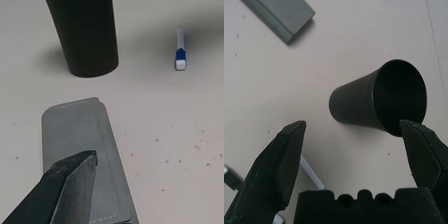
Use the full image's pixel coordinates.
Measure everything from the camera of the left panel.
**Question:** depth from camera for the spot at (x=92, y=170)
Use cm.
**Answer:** About 12.2 cm.

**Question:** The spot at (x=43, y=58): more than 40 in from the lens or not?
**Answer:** No.

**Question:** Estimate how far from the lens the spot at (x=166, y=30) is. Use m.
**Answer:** About 0.532 m.

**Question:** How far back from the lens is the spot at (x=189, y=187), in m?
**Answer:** About 0.275 m.

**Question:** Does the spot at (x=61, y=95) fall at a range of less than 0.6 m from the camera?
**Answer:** Yes.

